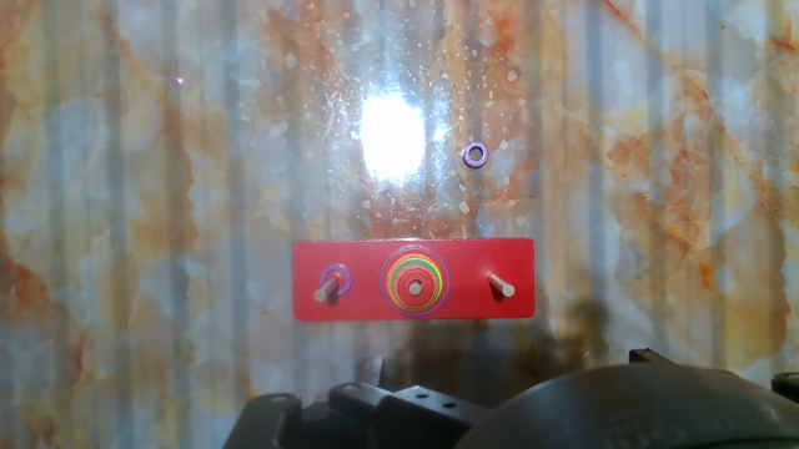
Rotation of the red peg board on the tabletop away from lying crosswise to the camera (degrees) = 1
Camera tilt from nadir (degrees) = 2
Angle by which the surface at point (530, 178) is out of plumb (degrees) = 90
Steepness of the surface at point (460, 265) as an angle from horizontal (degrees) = 5
